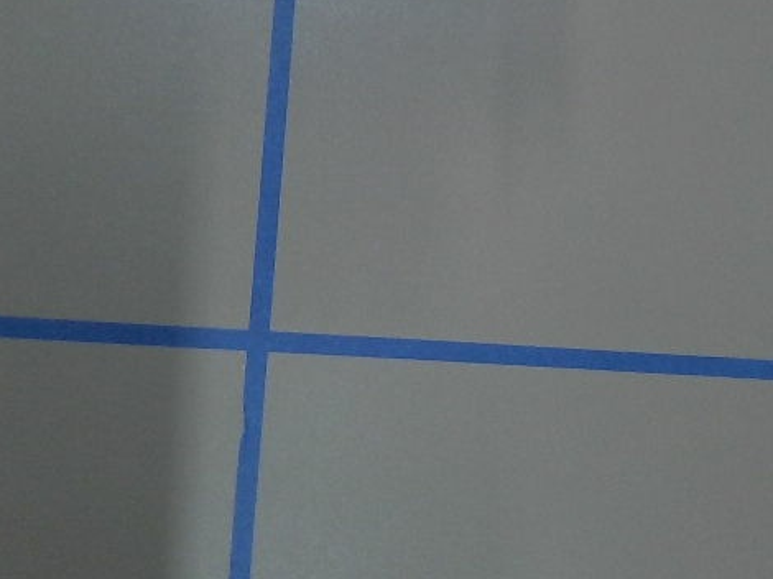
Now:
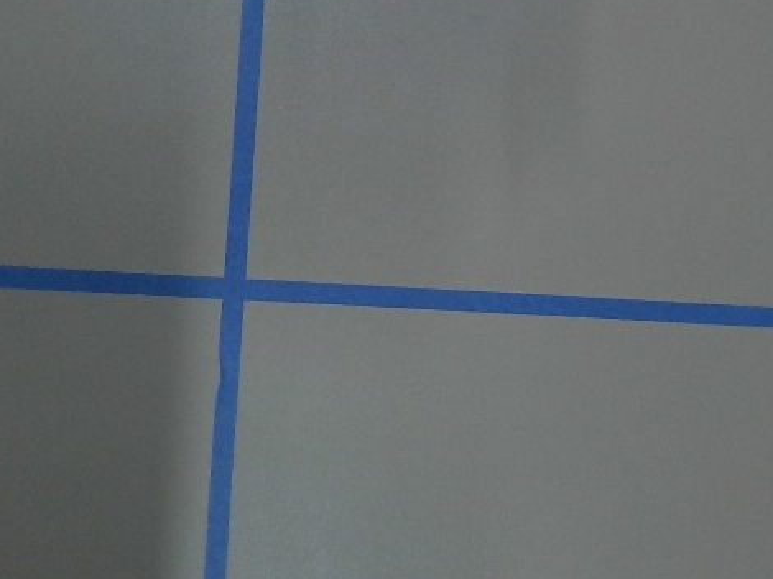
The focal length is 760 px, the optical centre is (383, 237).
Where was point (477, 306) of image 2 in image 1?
[493, 359]
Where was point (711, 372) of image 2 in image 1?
[717, 423]
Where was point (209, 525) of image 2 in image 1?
[231, 571]
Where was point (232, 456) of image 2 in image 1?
[255, 504]
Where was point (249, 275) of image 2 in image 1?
[273, 328]
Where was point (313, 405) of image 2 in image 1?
[333, 454]
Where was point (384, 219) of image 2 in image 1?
[403, 274]
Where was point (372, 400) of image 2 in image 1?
[391, 449]
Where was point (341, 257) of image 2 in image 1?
[362, 310]
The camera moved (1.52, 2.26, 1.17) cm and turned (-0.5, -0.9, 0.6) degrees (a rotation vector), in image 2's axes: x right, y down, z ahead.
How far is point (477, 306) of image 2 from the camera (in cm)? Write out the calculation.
Match in image 1: (493, 359)
Lens distortion: small
With the camera's turn undone = (493, 359) rotated by (0.5, 0.9, -0.6) degrees = (506, 351)
Shift in y = 351 - 306 = 45 px
Pixels from centre = 351 - 237 = 114 px
Depth = (focal length * move down - pixels from centre * move ahead) / shift = (760 * 2.26 - 114 * 1.17) / 45 = (1717.6 - 133.38) / 45 = 1584.22 / 45 = 35.2 cm
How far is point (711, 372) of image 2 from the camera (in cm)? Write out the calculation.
Match in image 1: (717, 423)
Lens distortion: small
With the camera's turn undone = (717, 423) rotated by (0.5, 0.9, -0.6) degrees = (733, 414)
Shift in y = 414 - 372 = 42 px
Pixels from centre = 414 - 237 = 177 px
Depth = (focal length * move down - pixels from centre * move ahead) / shift = (760 * 2.26 - 177 * 1.17) / 42 = (1717.6 - 207.09) / 42 = 1510.51 / 42 = 36.0 cm
